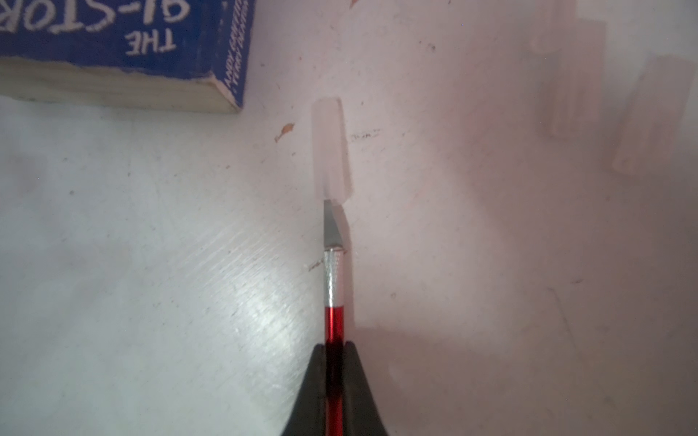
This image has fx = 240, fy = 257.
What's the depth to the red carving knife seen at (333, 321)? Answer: around 0.096 metres
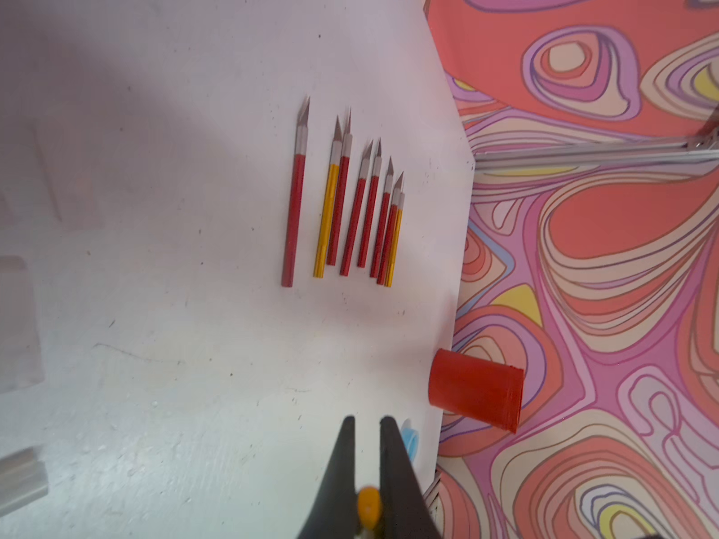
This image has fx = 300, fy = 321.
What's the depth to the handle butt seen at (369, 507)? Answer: around 0.077 metres
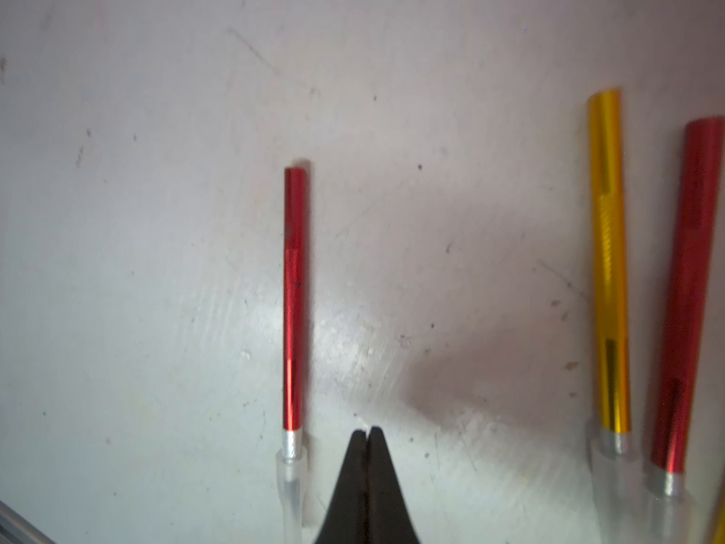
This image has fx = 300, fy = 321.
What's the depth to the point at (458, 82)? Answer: around 0.098 metres
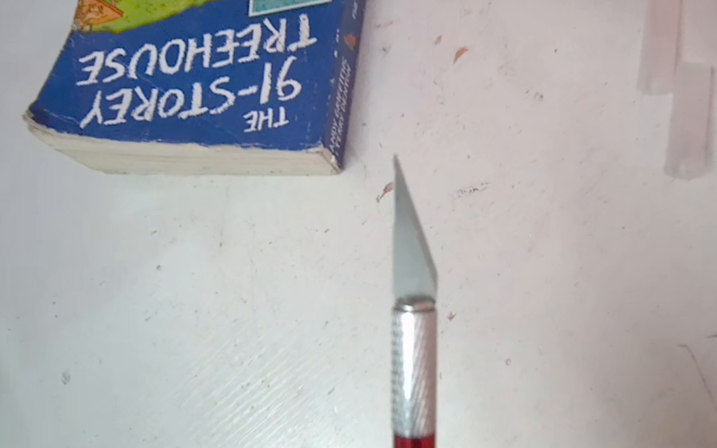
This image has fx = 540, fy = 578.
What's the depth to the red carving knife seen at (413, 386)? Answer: around 0.084 metres
